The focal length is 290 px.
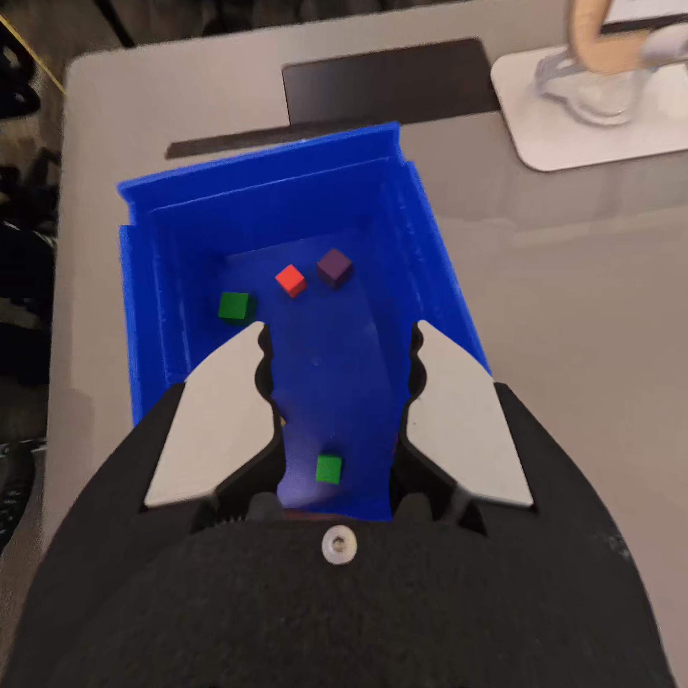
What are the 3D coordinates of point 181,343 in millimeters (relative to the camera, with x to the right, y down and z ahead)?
(-130, 0, 230)

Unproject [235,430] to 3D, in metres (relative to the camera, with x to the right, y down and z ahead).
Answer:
(-0.028, 0.022, 0.074)

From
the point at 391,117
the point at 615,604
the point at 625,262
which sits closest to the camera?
the point at 615,604

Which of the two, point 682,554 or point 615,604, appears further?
point 682,554

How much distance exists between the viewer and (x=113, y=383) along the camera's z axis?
0.28 metres

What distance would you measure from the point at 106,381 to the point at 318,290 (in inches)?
8.89

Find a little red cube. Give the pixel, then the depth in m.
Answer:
[291,280], 0.275 m

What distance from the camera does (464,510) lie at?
6.2 centimetres

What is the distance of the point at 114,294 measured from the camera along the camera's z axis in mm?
301

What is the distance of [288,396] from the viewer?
0.27 metres

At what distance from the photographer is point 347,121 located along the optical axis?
1.125 feet

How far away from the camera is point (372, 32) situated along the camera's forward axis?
37.2 cm

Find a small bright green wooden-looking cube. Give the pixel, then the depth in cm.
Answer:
[328, 469], 23.9 cm

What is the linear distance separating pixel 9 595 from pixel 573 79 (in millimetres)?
1687

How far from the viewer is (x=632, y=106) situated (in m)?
0.33

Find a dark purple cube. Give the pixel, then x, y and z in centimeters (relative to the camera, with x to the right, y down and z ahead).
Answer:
(334,268), at (-0.9, -7.1, 27.2)

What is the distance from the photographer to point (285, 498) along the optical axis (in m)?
0.25

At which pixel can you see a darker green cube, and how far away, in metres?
(234, 305), 0.266 metres

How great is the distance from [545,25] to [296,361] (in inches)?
20.67

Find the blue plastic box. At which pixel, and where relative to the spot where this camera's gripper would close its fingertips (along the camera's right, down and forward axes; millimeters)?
(260, 175), offset (-64, -123, 84)

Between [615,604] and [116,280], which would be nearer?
[615,604]

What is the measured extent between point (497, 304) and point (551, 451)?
254 millimetres
